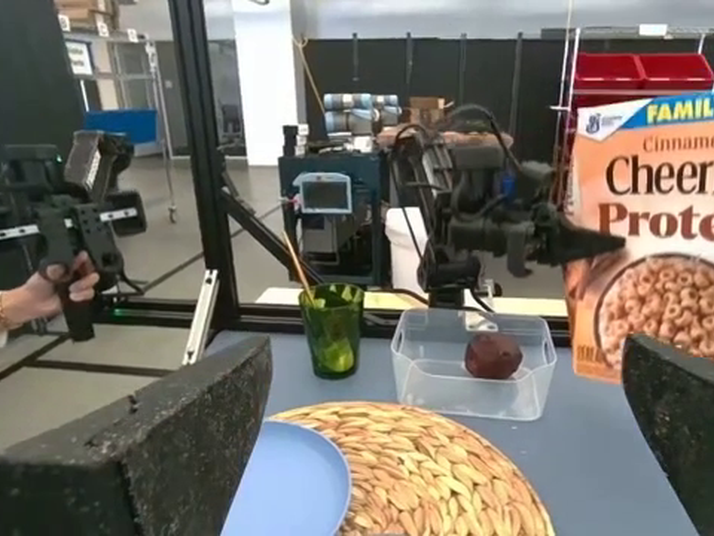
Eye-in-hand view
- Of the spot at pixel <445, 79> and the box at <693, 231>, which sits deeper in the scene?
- That would be the spot at pixel <445, 79>.
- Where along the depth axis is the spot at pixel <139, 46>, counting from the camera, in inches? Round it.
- It's about 164 in away.
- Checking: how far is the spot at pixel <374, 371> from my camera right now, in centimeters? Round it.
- It's roughly 67 cm from the lens.
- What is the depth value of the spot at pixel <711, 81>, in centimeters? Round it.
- Depth: 347 cm.
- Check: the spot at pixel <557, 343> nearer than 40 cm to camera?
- No
